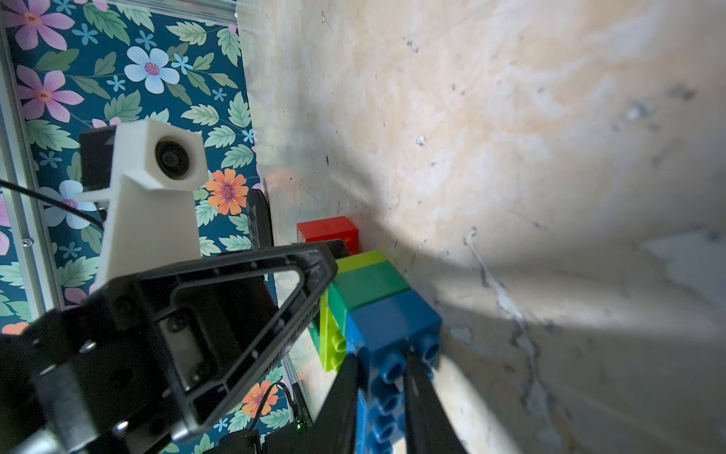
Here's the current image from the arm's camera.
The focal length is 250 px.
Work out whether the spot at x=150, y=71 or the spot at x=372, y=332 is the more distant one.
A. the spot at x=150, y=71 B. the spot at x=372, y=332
A. the spot at x=150, y=71
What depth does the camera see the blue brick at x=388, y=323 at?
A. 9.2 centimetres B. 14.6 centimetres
A. 9.2 centimetres
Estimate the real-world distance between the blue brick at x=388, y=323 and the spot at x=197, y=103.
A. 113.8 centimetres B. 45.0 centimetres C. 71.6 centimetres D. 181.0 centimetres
C. 71.6 centimetres
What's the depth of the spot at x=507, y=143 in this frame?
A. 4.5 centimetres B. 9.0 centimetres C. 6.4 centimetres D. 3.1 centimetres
C. 6.4 centimetres
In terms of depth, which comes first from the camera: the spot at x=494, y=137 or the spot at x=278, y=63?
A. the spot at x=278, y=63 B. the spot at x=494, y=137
B. the spot at x=494, y=137
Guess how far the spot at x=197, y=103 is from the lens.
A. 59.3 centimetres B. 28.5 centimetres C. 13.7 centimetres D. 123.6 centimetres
A. 59.3 centimetres
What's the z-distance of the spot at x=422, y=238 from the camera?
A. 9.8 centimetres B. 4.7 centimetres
A. 9.8 centimetres
